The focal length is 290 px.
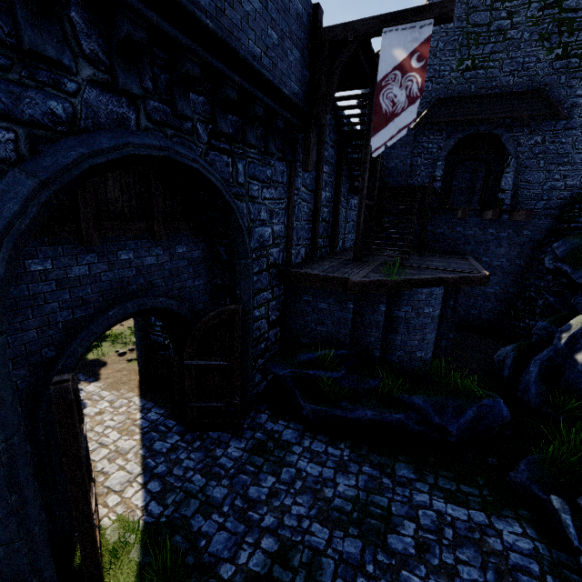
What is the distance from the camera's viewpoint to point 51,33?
311 centimetres

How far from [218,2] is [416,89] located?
4661mm

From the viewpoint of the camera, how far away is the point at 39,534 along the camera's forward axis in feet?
12.2

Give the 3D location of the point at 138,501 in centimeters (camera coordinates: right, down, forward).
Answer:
(-305, 421, 582)

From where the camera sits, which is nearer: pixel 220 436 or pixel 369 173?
pixel 220 436

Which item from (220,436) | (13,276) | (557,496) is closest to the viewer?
(13,276)

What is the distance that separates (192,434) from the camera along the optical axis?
7.63m

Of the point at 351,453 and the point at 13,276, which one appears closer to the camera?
the point at 13,276

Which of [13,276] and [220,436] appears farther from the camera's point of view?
[220,436]

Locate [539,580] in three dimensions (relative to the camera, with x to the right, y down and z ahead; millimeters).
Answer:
(3576, 4164, 4184)

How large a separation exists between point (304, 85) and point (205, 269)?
5.57 meters

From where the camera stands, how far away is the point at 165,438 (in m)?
7.44

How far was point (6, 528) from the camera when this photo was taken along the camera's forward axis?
3377 millimetres

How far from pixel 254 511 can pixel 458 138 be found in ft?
59.2

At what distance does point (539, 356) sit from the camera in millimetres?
9422

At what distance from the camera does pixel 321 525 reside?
5266 millimetres

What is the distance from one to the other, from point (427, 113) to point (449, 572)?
701 inches

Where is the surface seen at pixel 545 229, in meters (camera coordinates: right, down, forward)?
(12.56, -3.03, 14.38)

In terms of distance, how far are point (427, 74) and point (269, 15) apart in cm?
1318

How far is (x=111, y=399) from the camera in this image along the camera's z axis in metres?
8.84

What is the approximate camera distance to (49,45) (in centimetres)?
307

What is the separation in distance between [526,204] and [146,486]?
1906cm

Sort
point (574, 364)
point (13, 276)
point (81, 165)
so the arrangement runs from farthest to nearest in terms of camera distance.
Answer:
point (574, 364)
point (81, 165)
point (13, 276)
